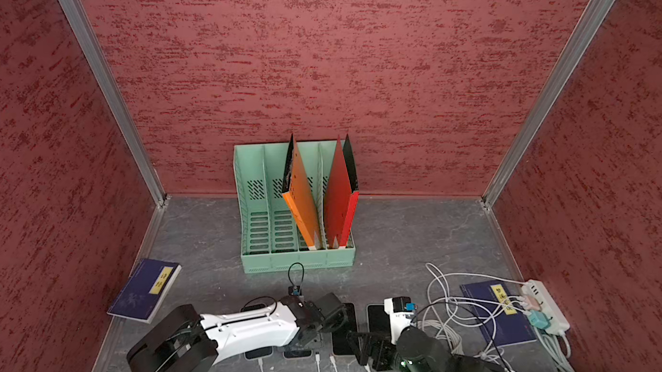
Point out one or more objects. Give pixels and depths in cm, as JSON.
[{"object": "green plastic file organizer", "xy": [271, 239], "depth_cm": 111.3}, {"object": "white power strip", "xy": [559, 324], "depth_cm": 90.1}, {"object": "orange folder", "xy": [296, 192], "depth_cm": 85.8}]
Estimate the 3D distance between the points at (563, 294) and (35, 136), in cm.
131.2
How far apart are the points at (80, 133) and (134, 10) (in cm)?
31.9
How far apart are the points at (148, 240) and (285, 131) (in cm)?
58.9
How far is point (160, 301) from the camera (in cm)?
96.1
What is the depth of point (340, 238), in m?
0.967
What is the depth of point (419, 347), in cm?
56.5
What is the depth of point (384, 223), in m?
1.164
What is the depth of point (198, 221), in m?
1.161
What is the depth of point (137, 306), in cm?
95.0
